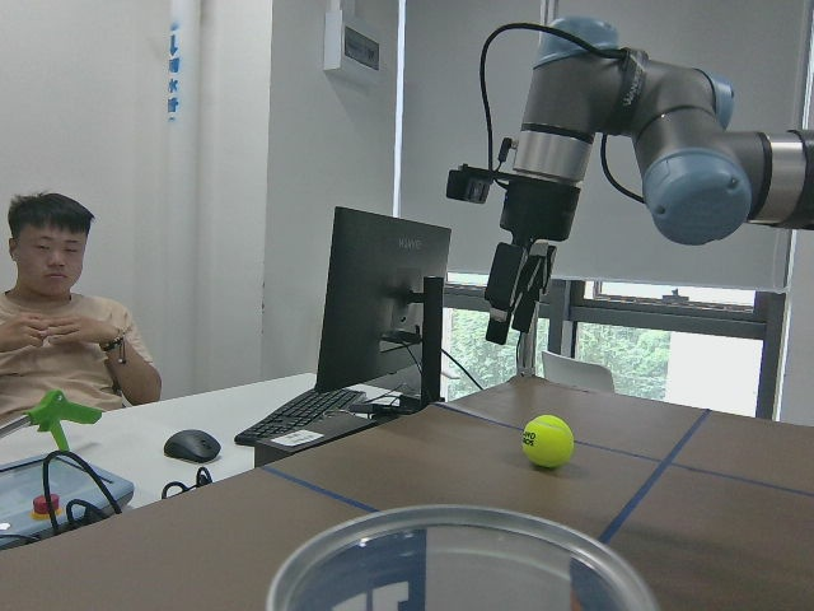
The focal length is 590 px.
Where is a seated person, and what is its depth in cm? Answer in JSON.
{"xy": [57, 317], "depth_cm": 157.9}
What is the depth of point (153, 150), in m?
2.478
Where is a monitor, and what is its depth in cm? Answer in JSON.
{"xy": [382, 298], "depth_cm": 113.1}
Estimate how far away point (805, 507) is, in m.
0.701
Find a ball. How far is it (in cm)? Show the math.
Position in the image: (547, 442)
Edge pixels: (548, 415), (548, 469)
Size in the image = 469 - 415 = 54 px
Physical size ≈ 6.9 cm
Distance = focal length × physical size / size in the image = 590 × 6.9 / 54 = 75.4 cm
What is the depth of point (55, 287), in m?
1.603
